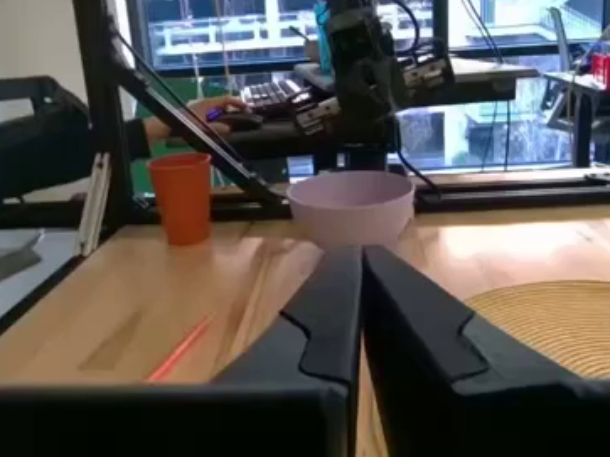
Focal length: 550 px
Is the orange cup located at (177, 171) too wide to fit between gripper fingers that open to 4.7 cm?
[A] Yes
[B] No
A
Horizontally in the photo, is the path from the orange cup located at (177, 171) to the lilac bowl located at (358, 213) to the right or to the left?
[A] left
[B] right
B
